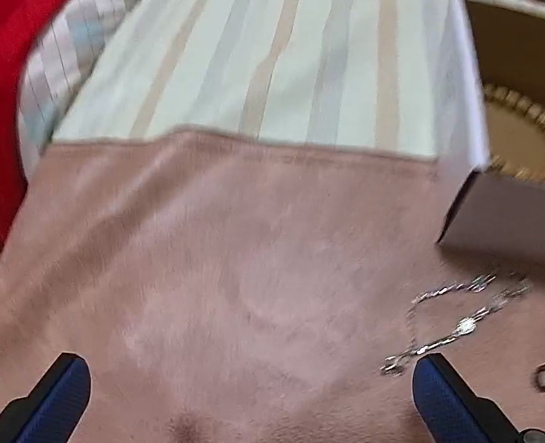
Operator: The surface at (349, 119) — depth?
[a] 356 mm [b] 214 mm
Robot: b
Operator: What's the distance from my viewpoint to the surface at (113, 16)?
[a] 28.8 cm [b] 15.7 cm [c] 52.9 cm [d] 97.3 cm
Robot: a
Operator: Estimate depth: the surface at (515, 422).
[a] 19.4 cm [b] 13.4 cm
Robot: b
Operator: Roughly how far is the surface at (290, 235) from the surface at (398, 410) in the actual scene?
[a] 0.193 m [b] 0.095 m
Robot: b
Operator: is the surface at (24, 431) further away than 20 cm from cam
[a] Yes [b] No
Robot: b
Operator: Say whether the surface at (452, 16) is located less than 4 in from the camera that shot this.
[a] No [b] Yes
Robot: a
